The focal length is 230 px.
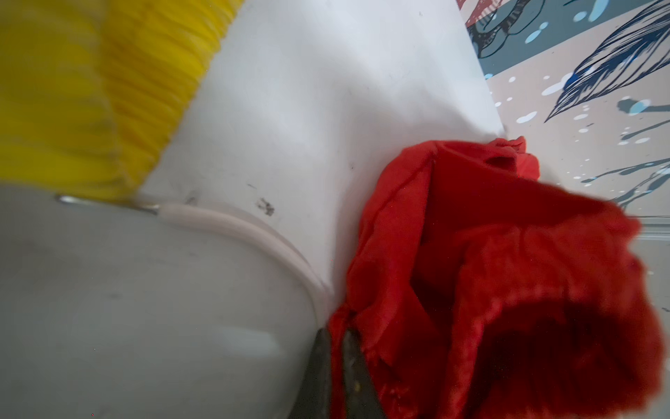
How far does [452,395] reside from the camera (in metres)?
0.083

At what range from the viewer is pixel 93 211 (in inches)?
2.13

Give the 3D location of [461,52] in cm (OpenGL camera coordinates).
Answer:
(13.2, 14.7, -24.3)

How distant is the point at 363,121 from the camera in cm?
12.5

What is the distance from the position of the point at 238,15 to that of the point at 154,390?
107mm

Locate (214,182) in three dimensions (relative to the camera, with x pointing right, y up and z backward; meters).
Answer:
(-0.037, 0.006, -0.073)

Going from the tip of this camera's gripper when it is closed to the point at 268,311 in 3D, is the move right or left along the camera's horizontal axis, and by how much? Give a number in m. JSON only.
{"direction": "left", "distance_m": 0.022}

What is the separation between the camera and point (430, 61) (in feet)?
0.615

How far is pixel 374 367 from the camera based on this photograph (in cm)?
8.9

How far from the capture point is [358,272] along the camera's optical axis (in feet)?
0.313

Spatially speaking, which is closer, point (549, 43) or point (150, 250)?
point (150, 250)

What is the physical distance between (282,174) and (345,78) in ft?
0.197

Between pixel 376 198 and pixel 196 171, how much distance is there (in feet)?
0.240

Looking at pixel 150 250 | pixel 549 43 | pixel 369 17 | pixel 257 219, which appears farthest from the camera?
pixel 549 43

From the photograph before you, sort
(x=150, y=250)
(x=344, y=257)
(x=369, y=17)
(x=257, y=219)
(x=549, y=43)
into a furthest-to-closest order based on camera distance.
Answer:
(x=549, y=43), (x=369, y=17), (x=344, y=257), (x=257, y=219), (x=150, y=250)

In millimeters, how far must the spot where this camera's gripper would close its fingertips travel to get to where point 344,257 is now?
33

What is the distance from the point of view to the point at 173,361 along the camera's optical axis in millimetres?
64

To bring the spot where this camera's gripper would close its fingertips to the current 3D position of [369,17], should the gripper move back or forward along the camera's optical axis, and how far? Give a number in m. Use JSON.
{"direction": "forward", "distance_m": 0.038}

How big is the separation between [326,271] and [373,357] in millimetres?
35

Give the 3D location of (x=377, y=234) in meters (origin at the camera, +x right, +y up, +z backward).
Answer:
(0.018, -0.012, -0.098)

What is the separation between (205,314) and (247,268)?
1.7 cm

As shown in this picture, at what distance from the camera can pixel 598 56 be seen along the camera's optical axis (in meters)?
0.299

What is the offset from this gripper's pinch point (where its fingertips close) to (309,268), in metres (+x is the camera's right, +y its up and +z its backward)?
(-0.009, 0.027, -0.002)

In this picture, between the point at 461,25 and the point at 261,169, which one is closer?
the point at 261,169

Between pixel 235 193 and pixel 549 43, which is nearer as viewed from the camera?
pixel 235 193

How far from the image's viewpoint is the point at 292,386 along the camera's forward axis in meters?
0.089

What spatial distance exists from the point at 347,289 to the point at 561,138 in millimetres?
542
